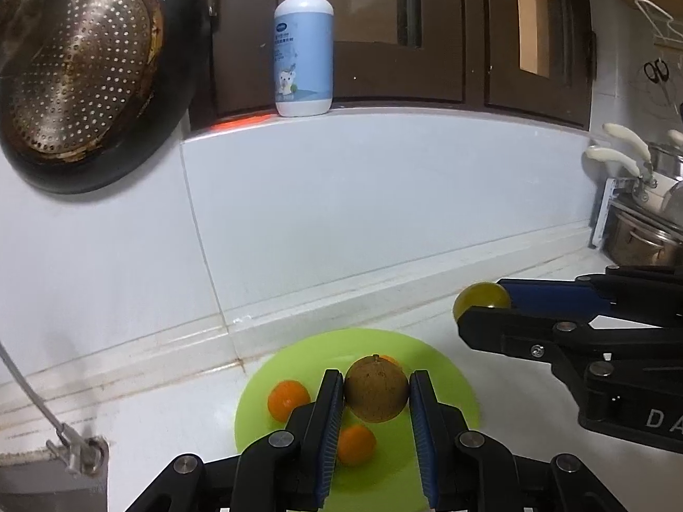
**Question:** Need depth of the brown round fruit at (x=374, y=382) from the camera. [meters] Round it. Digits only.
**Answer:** 0.11

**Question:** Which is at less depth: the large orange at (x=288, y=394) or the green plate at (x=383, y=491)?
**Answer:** green plate

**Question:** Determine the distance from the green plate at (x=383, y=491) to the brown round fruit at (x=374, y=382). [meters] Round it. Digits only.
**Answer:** 0.15

